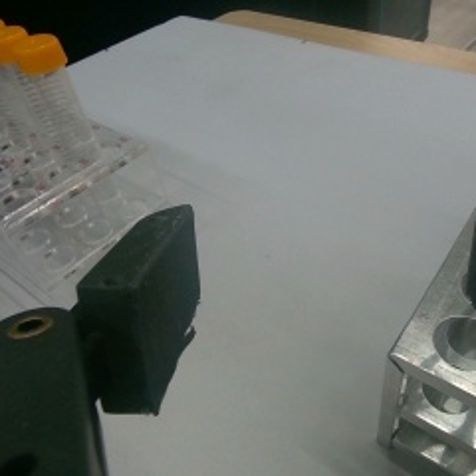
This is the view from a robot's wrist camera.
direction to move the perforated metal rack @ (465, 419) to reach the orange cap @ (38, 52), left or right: left
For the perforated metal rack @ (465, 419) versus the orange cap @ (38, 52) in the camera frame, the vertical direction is down.
